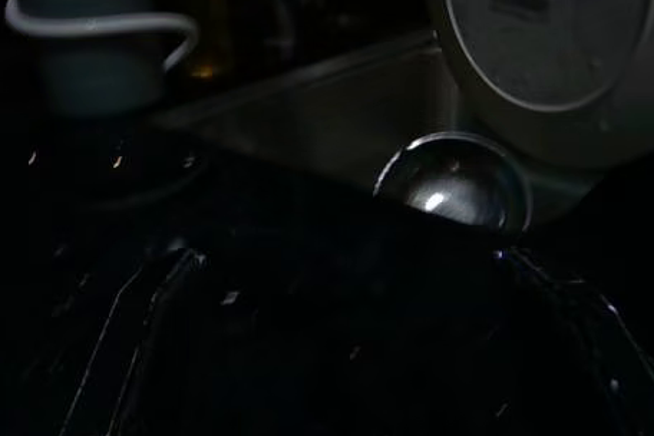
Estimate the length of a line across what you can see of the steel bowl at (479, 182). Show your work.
True size: about 15.9 cm
Edges: (394, 155), (531, 199)
Size in pixels = sqrt((531 - 394)^2 + (199 - 155)^2) = 144 px
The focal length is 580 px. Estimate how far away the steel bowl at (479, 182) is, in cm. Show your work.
Depth = focal length * true size / size in pixels = 580 * 15.9 / 144 = 64.0 cm
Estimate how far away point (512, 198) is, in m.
0.647
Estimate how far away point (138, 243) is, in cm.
30.5
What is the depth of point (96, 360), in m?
0.072
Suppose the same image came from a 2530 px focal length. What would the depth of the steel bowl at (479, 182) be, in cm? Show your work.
Depth = focal length * true size / size in pixels = 2530 * 15.9 / 144 = 279.4 cm
